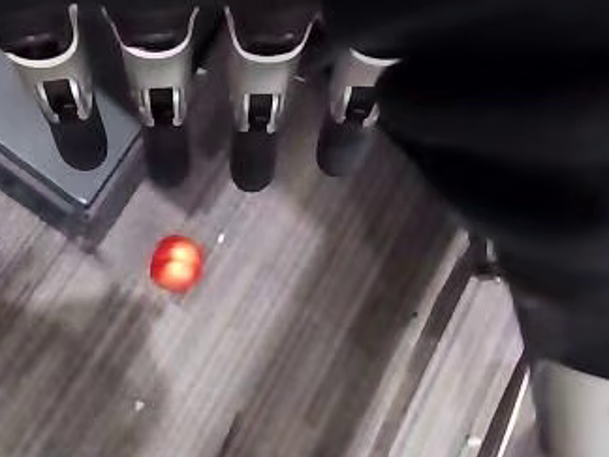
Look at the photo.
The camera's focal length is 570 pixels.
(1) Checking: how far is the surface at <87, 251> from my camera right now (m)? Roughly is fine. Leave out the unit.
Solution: 0.61
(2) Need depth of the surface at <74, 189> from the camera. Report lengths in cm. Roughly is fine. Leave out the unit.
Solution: 47
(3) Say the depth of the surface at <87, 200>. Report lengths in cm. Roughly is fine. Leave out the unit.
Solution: 47
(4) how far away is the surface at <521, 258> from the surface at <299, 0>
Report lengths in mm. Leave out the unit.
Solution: 44
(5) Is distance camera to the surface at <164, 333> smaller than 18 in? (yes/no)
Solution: no
